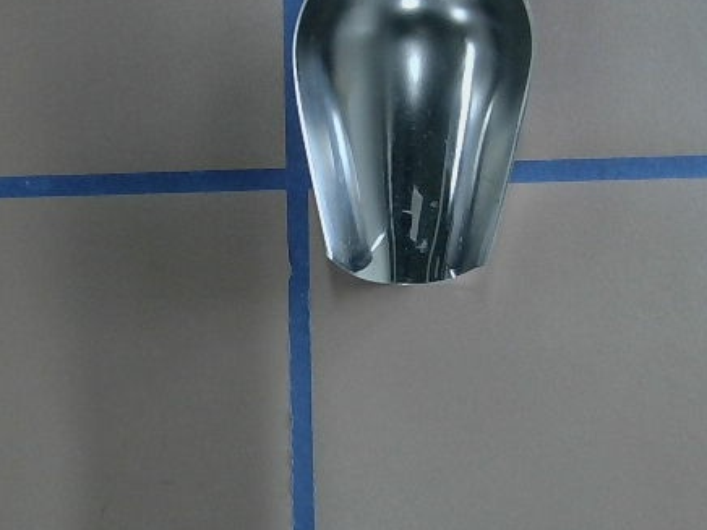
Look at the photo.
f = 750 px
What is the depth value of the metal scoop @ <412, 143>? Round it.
Roughly 31 centimetres

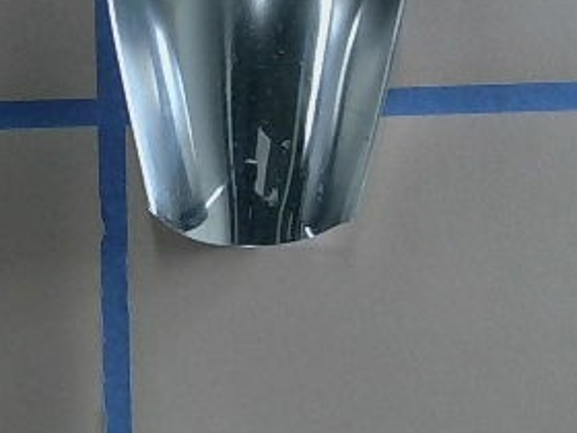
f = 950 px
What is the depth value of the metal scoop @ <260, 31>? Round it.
Roughly 31 centimetres

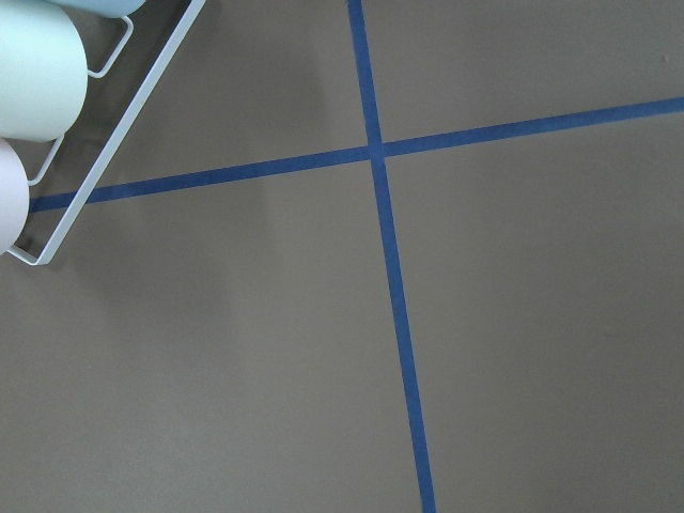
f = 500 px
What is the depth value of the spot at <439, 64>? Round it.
Roughly 34 centimetres

